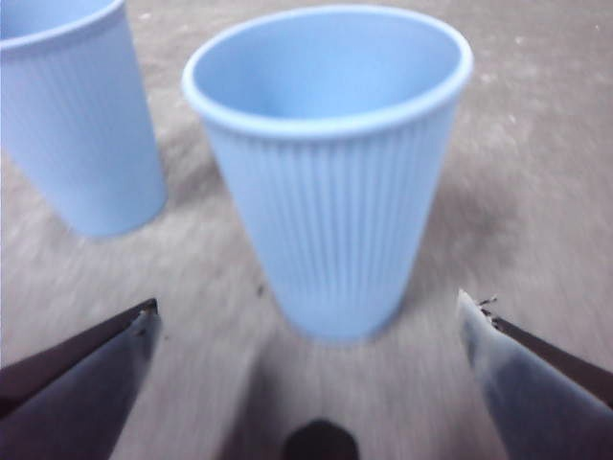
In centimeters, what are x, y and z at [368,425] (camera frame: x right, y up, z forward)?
(1.9, -7.0, 15.3)

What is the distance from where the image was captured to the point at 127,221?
9.29 inches

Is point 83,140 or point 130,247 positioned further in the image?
point 130,247

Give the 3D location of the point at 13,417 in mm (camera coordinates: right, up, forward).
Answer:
(-51, -32, 73)

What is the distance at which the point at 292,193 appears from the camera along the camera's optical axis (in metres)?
0.116

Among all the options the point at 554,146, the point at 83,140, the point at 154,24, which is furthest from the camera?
the point at 154,24

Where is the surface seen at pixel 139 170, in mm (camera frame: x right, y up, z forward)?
(-90, 30, 223)

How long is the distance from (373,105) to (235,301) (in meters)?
0.105

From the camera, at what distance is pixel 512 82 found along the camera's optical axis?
326 mm

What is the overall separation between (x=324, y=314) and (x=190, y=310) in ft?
0.228

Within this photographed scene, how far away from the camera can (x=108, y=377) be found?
0.331ft

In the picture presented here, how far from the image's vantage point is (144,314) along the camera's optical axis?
0.377 feet

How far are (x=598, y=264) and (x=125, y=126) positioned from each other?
22.7cm

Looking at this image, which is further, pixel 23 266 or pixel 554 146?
pixel 554 146

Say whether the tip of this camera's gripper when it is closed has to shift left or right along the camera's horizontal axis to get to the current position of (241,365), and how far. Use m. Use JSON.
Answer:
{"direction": "left", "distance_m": 0.029}

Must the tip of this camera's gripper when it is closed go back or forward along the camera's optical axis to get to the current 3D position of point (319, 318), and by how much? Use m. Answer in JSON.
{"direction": "forward", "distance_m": 0.033}

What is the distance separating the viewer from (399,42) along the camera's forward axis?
0.493 feet

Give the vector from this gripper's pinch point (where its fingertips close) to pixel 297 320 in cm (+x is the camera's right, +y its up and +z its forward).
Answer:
(-0.7, -1.2, 4.6)

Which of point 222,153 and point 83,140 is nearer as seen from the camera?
point 222,153

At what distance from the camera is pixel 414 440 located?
0.149 metres

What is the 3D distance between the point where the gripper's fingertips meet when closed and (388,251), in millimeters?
31

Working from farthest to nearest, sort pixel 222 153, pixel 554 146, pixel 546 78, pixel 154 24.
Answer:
1. pixel 154 24
2. pixel 546 78
3. pixel 554 146
4. pixel 222 153

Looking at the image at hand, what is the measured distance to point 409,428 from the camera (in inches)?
5.96

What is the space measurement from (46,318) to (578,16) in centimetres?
49.4

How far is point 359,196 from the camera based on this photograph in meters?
0.116

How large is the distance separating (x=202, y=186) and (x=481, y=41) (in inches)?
11.25

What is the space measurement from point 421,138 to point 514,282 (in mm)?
113
